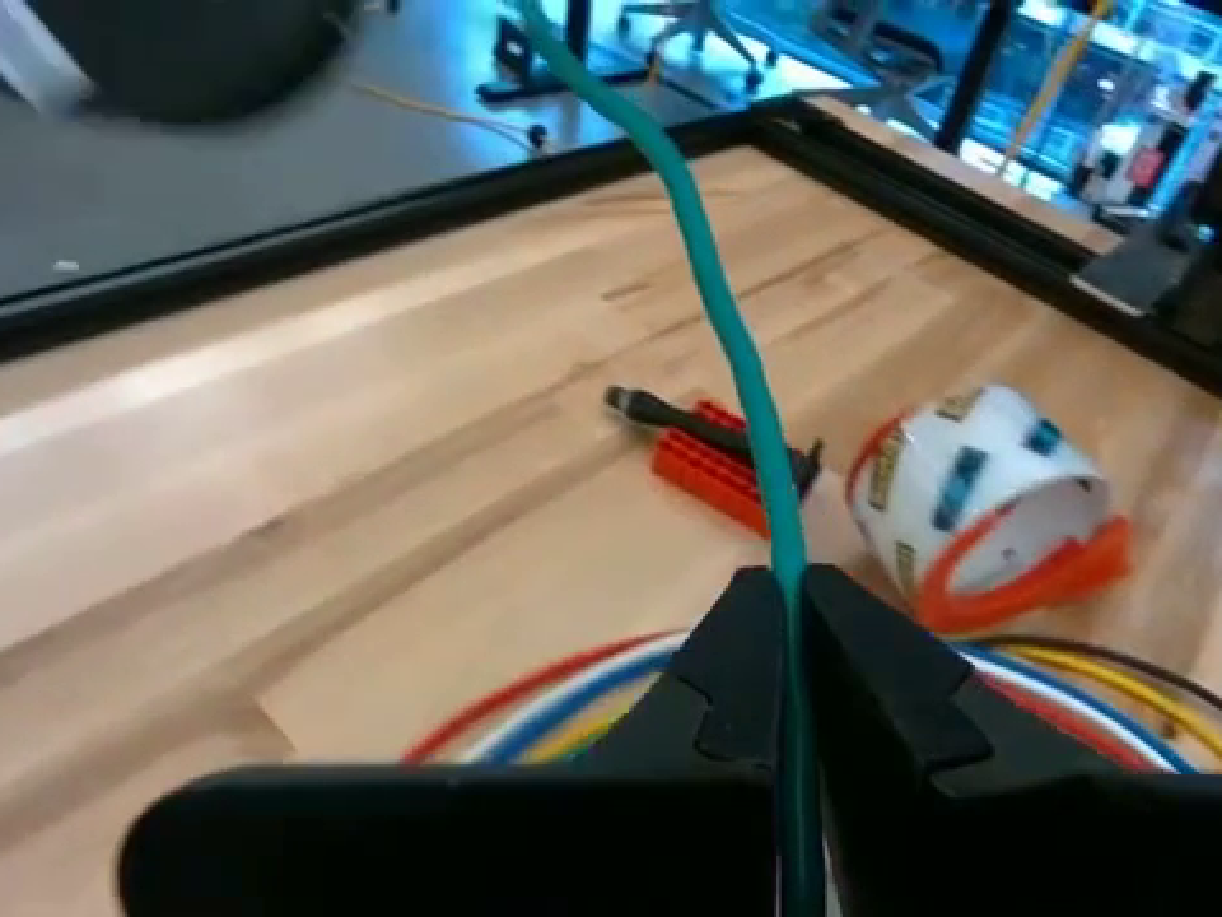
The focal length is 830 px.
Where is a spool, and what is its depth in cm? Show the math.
Pixel: (999, 536)
Endpoints: (883, 564), (1086, 456)
Apparent size = √((1086 − 883)² + (564 − 456)²) = 230 px
True size ≈ 8.2 cm
Depth = focal length × true size ÷ apparent size = 830 × 8.2 ÷ 230 = 29.6 cm
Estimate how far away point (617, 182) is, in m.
0.57
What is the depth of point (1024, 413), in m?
0.30
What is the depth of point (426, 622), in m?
0.29
